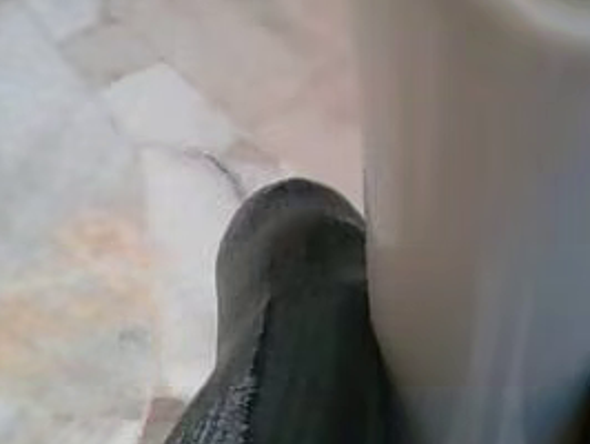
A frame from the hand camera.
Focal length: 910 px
distance from the surface at column 14, row 209 to the surface at column 389, row 300? -> Roughly 104 cm
distance from the surface at column 78, row 194 to the surface at column 222, row 163? -> Roughly 17 cm
distance from the surface at column 382, row 289 to the surface at column 134, row 220? -> Roughly 100 cm
Depth of the surface at column 389, row 300 from the viewer? -> Roughly 7 cm
Estimate the distance between the camera and the surface at column 382, row 289. -> Roughly 7 cm
What's the range from the camera to the surface at column 134, row 220? -> Roughly 105 cm
